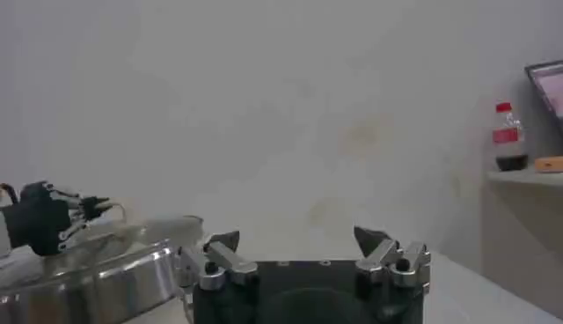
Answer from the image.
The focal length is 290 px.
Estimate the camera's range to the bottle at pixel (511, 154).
Approx. 69.6 centimeters
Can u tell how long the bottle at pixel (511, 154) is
Approx. 16.7 centimeters
